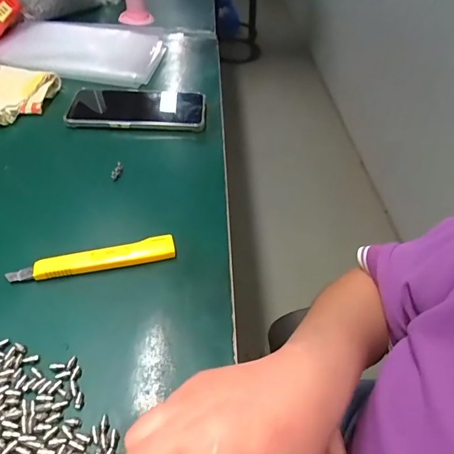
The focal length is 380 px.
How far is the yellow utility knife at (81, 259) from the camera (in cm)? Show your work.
Edge pixels: (6, 278), (175, 245)
Real size across the line of sight ≈ 14.4 cm
Size in the image = √((175 − 6)² + (278 − 245)²) = 172 px
Distance from the camera = focal length × real size ÷ size in the image = 380 × 14.4 ÷ 172 = 31.8 cm
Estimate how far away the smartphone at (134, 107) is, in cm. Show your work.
Edge pixels: (68, 108), (205, 113)
Real size across the line of sight ≈ 17.6 cm
Size in the image = √((205 − 68)² + (113 − 108)²) = 137 px
Distance from the camera = focal length × real size ÷ size in the image = 380 × 17.6 ÷ 137 = 48.8 cm
